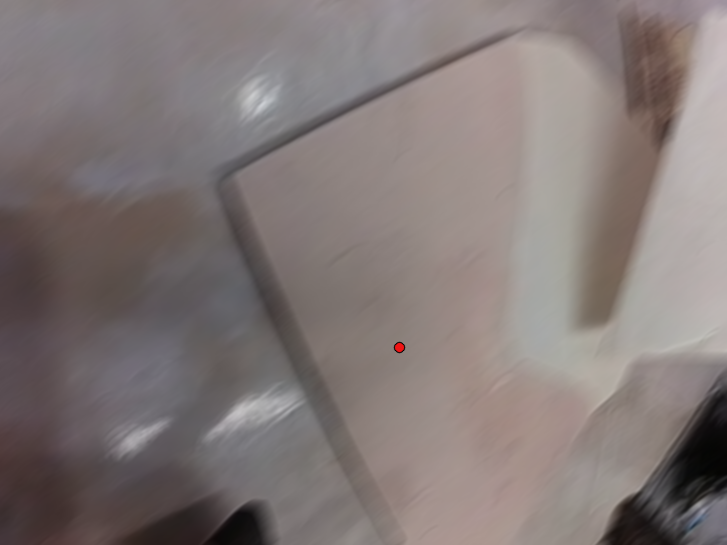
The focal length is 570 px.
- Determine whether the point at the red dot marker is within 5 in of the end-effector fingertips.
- Yes
